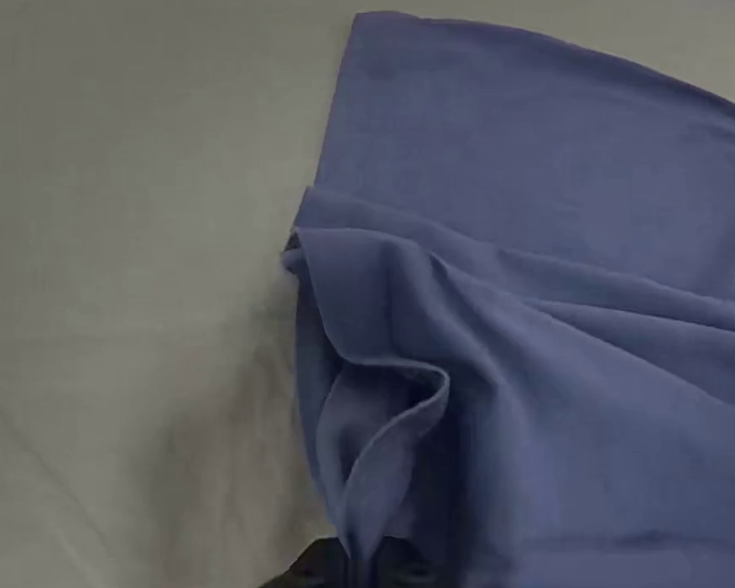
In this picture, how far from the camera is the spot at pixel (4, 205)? ~185 millimetres
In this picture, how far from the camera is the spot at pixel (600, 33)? ~329 millimetres
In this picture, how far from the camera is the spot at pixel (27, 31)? ~293 millimetres
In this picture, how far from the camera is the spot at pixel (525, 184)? ~217 millimetres
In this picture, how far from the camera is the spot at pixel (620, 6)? ~385 millimetres
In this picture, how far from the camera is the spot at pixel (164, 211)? ~185 millimetres
